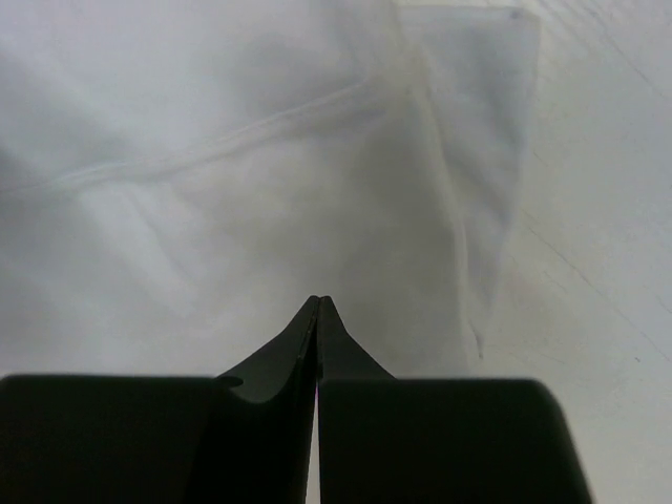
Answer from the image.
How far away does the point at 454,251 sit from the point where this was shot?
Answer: Around 17.4 cm
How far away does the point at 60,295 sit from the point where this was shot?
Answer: Around 23.1 cm
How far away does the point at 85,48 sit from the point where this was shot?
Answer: Around 15.1 cm
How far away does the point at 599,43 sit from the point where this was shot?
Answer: Around 12.8 cm
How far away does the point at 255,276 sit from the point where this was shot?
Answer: Around 20.0 cm
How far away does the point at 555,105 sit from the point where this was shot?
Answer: Around 13.9 cm
